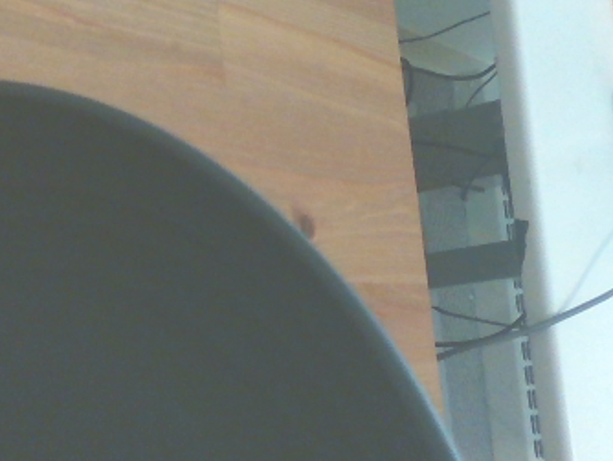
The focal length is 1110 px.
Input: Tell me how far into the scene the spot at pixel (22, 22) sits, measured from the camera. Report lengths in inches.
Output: Around 17 in.
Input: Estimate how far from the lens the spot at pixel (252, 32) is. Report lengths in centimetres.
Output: Around 55 cm.
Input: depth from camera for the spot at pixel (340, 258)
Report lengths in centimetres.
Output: Around 59 cm.
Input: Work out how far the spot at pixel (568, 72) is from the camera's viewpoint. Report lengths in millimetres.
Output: Around 852 mm.
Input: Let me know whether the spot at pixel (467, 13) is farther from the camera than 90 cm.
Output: Yes.
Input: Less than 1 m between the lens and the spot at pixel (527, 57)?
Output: Yes.
